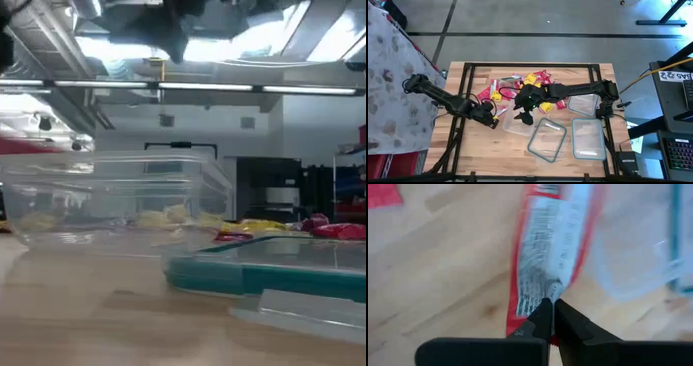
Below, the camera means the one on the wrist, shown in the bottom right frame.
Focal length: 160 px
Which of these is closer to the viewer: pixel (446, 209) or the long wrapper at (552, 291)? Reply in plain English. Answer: The long wrapper at (552, 291) is nearer.
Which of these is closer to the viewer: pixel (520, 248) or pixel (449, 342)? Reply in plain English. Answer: Pixel (449, 342) is nearer.
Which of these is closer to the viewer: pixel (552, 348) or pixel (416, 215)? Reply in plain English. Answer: Pixel (416, 215) is nearer.
